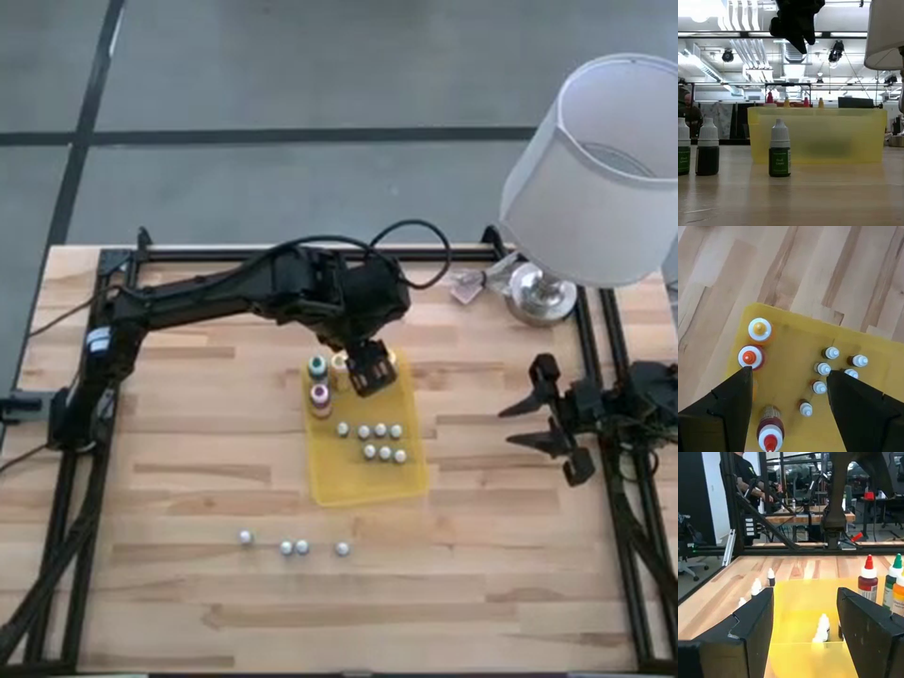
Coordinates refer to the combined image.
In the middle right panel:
### Tell me how far the end effector's fingertips are from the dark red bottle at pixel x=770, y=436. Measure in mm. Number only.
146

### What advance is still needed to bring the fingertips level with the yellow cap at pixel x=759, y=328 (mm)? Number only.
128

### aligned with the orange-red cap at pixel x=749, y=357 within 30 millimetres? Reply YES or NO.
NO

### Relative to my fingertips, how far to the side is the yellow cap at pixel x=759, y=328 (mm)?
left: 27

### What's the approach distance from the fingertips to the orange-red cap at pixel x=749, y=357 (mm)? Number only.
113

